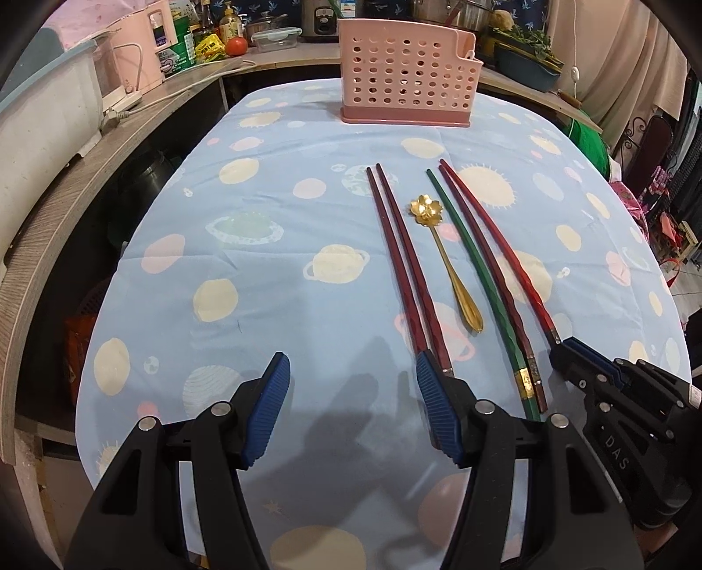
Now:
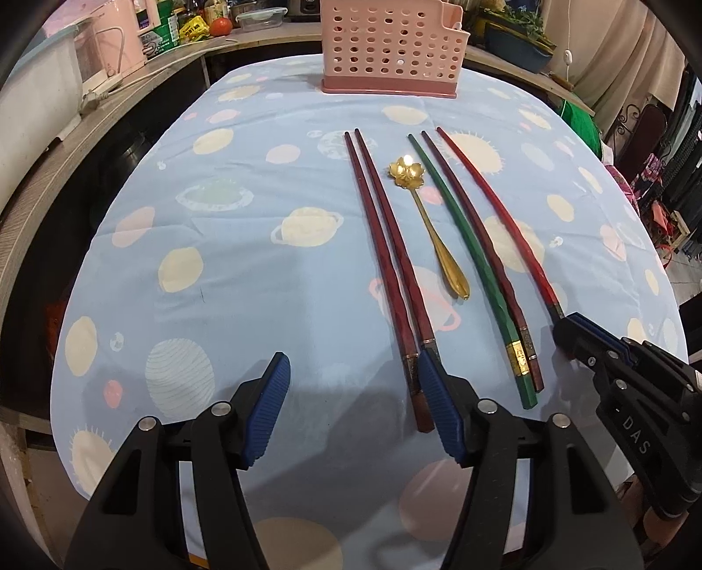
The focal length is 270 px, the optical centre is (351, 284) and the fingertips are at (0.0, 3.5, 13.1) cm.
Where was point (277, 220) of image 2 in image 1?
[308, 256]
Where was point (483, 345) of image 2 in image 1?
[495, 373]
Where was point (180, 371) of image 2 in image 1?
[218, 395]
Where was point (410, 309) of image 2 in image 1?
[430, 341]
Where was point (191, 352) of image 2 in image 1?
[229, 379]
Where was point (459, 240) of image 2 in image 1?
[474, 275]
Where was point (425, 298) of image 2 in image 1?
[443, 331]
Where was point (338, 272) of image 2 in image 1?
[366, 308]
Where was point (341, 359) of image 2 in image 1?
[368, 386]
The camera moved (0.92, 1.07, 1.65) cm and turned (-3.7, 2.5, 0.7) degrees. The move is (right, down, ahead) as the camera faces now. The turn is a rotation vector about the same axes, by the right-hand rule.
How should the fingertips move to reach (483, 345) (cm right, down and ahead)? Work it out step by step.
In image 1: (495, 373)
Lens distortion: too large to triangulate
Depth by eye ≈ 13.4 cm
Right of the camera ≈ 7.3 cm
Down from the camera ≈ 3.4 cm
From the fingertips = (right, down, depth) − fingertips = (7.3, 3.4, 13.4) − (0.0, 3.5, 13.1) = (7.3, -0.1, 0.3) cm
Between the fingers? no
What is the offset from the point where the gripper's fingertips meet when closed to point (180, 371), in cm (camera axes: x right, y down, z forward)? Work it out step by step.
In image 1: (218, 395)
Lens distortion: too large to triangulate
Depth by eye ≈ 12.0 cm
Right of the camera ≈ -9.3 cm
Down from the camera ≈ 4.8 cm
From the fingertips = (right, down, depth) − fingertips = (-9.3, 4.8, 12.0) − (0.0, 3.5, 13.1) = (-9.3, 1.3, -1.1) cm
Between the fingers? no
